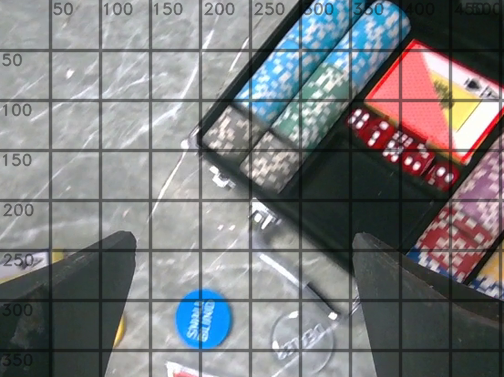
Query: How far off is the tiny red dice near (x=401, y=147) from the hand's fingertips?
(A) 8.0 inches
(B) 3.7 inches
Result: A
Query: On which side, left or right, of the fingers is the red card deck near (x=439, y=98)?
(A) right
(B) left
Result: A
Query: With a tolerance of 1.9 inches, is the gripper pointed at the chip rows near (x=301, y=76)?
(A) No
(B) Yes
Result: A
